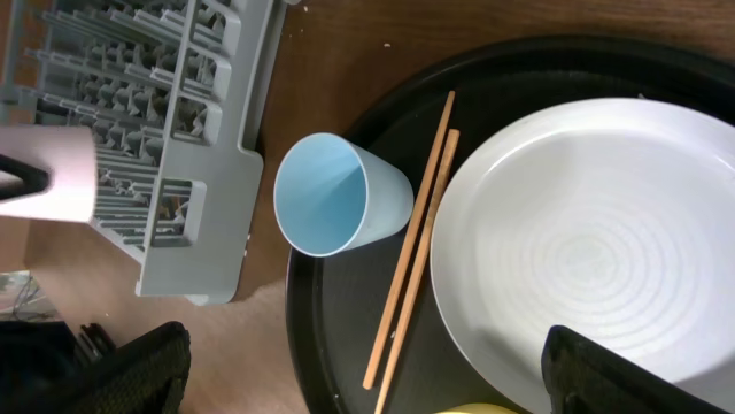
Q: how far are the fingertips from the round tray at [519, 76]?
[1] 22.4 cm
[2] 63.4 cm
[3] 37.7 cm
[1] 22.4 cm
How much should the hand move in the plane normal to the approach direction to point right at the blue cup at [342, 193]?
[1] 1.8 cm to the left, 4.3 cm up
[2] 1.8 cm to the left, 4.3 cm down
[2] 1.8 cm to the left, 4.3 cm down
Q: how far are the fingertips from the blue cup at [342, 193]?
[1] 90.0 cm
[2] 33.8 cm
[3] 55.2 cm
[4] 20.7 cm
[4] 20.7 cm
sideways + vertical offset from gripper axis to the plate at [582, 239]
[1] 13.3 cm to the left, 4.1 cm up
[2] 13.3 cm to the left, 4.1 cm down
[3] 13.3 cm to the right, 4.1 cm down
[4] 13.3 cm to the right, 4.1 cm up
[3] 13.3 cm to the right, 4.1 cm down
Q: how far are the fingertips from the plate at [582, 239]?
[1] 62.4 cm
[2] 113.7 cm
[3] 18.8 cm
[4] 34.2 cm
[3] 18.8 cm
